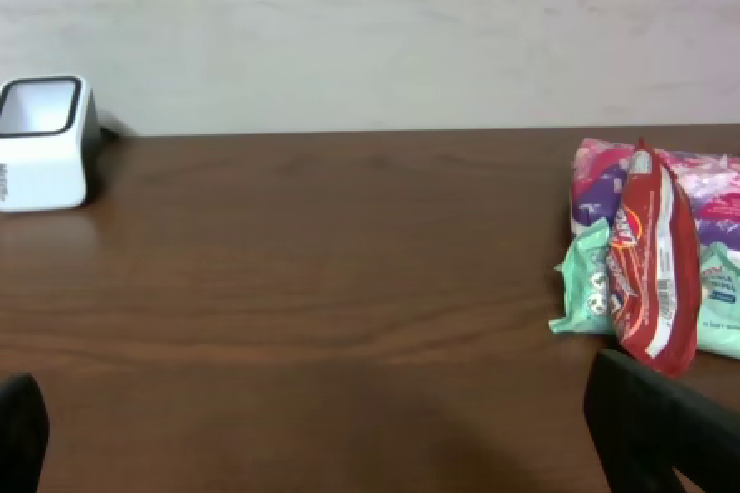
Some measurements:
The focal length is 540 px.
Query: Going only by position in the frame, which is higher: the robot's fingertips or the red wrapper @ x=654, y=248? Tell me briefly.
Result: The red wrapper @ x=654, y=248 is higher in the frame.
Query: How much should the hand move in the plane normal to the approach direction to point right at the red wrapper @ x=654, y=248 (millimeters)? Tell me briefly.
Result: Move the gripper 201 millimeters right and 73 millimeters down.
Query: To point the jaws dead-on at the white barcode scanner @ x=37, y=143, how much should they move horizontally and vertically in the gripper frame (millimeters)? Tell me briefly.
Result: Go 221 millimeters left and 59 millimeters down.
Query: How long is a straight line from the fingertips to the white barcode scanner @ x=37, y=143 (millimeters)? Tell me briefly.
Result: About 422 millimeters from the white barcode scanner @ x=37, y=143.
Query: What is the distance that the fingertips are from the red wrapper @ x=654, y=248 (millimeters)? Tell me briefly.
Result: Roughly 293 millimeters.
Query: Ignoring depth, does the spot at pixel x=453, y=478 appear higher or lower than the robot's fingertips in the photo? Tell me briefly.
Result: In the photo, the spot at pixel x=453, y=478 appears lower than the robot's fingertips.
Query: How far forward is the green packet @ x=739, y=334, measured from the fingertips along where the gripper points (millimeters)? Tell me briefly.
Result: Still 179 millimeters.
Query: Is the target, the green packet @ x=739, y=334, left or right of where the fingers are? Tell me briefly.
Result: Looks like right.
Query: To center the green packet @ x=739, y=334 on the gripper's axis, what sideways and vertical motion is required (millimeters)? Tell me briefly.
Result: Move 249 millimeters right and 117 millimeters down.
